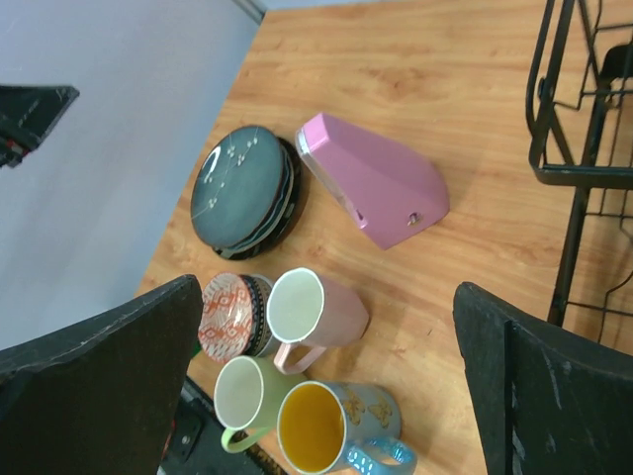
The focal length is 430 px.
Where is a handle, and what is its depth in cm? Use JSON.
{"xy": [389, 445], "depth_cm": 43.0}
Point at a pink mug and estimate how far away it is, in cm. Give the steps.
Pixel: (330, 327)
Edge pixels: (273, 333), (351, 289)
Apparent size = √((351 − 273)² + (333 − 289)²) = 90 px
Actual size ≈ 10.4 cm
Depth = focal length × actual size ÷ apparent size = 430 × 10.4 ÷ 90 = 49.7 cm
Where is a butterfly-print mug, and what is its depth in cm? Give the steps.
Pixel: (324, 421)
Edge pixels: (277, 427), (401, 427)
Apparent size = 401 − 277 = 124 px
Actual size ≈ 13.4 cm
Depth = focal length × actual size ÷ apparent size = 430 × 13.4 ÷ 124 = 46.5 cm
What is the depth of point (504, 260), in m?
0.466
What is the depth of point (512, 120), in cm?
51.0
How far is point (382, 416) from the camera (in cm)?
44.2
